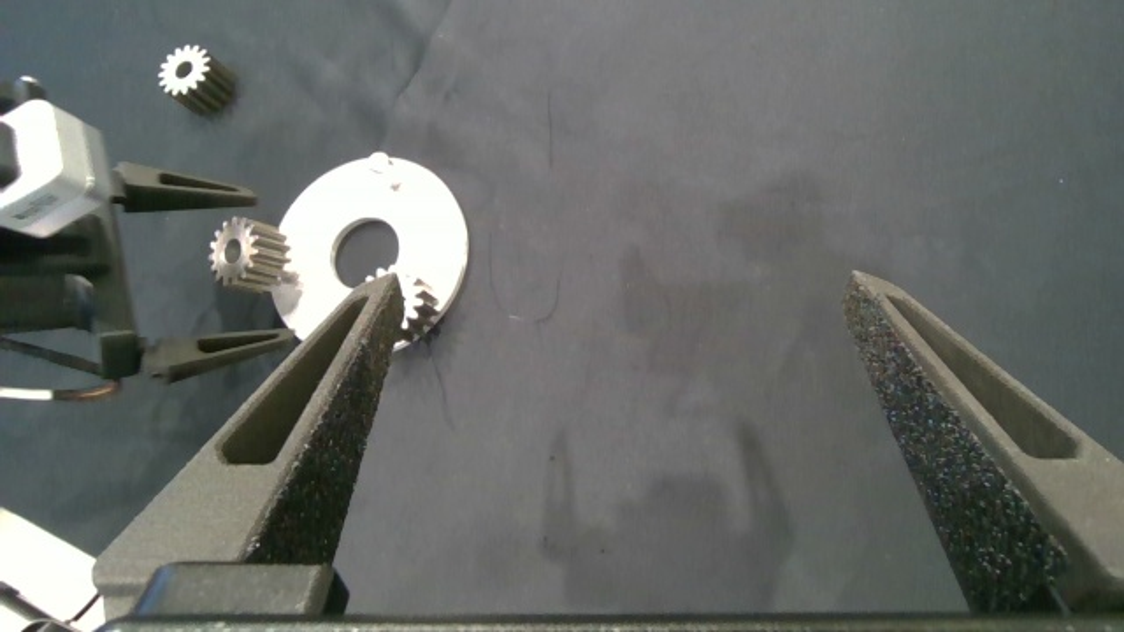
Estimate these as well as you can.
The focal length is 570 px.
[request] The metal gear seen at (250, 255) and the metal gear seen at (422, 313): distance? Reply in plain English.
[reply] roughly 11.3 cm
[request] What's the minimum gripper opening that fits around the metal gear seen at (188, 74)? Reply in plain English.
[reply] My estimate is 5.4 cm.
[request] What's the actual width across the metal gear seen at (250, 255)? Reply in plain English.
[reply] It measures about 4.8 cm.
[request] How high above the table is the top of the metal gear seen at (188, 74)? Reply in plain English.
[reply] It reaches 2.2 cm.
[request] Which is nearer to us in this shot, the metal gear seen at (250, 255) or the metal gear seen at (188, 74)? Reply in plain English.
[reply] Pretty sure it's the metal gear seen at (250, 255).
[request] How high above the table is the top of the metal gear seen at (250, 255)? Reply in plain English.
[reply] It reaches 4.3 cm.
